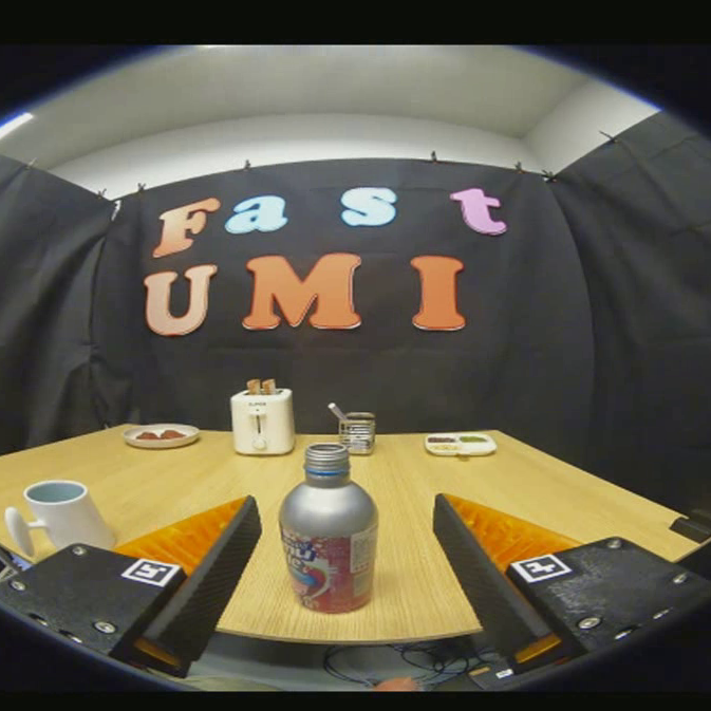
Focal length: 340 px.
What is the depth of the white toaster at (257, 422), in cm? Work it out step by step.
True span: about 14.2 cm
Endpoints: (231, 425), (293, 420)
Span in the image = sqrt((293 - 231)^2 + (425 - 420)^2) = 62 px
Depth = focal length * true span / span in the image = 340 * 14.2 / 62 = 77.9 cm
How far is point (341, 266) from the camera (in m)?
0.977
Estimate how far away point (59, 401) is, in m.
0.935
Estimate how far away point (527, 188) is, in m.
0.895
